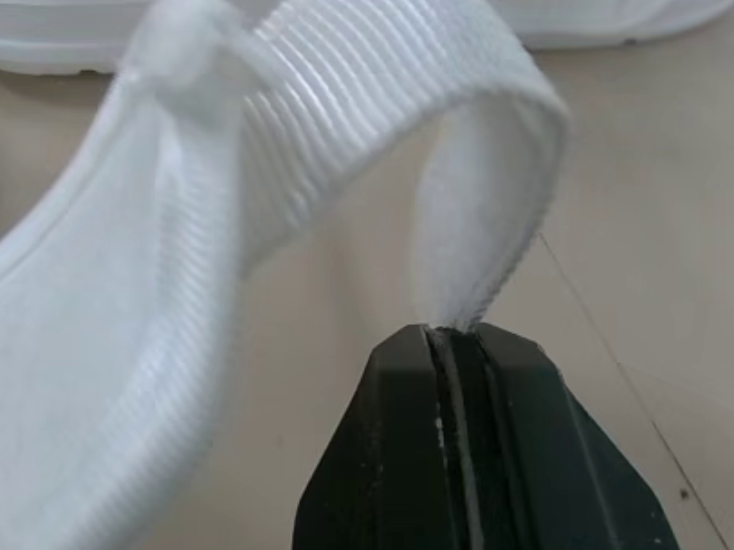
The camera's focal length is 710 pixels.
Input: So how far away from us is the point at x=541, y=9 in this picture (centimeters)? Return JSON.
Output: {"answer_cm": 20.9}
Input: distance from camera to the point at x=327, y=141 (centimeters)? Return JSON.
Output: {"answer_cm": 7.2}
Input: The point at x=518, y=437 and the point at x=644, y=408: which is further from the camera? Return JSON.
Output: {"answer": "point at x=644, y=408"}
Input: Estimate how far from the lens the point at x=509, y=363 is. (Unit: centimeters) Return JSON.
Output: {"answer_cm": 7.3}
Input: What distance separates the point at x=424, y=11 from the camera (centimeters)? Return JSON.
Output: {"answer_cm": 7.1}
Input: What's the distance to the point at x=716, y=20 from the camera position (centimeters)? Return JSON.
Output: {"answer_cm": 25.4}
